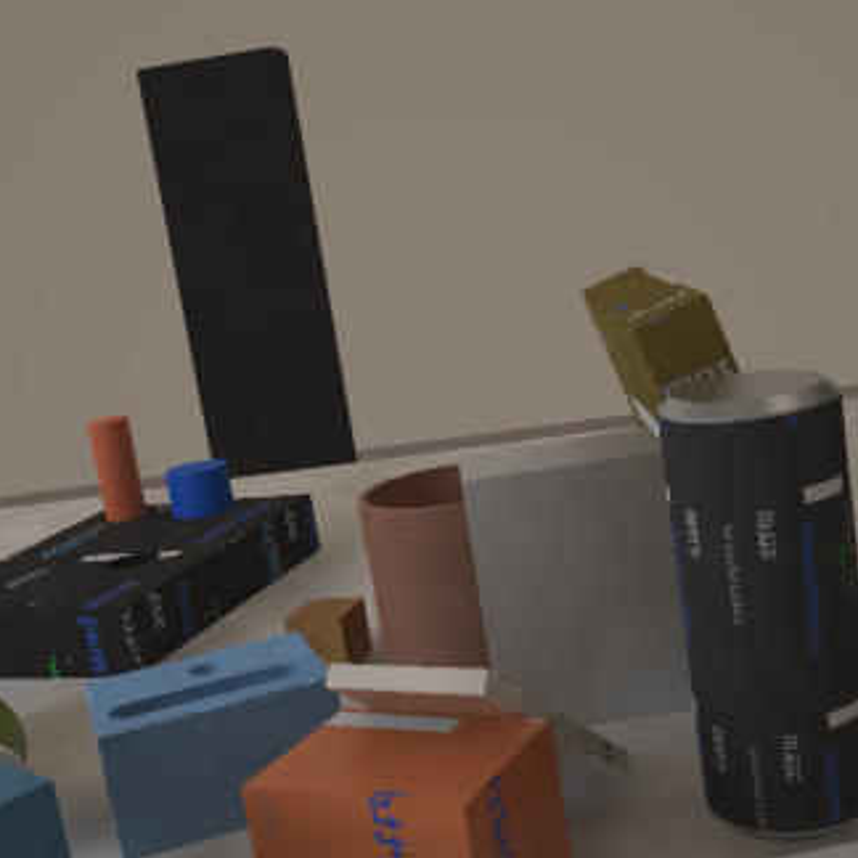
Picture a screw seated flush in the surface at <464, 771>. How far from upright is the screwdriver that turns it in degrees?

0°.

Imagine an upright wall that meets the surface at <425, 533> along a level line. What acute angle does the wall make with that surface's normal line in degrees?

90°.

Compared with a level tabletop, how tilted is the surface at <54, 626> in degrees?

90°.

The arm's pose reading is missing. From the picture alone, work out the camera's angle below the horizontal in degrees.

10°.

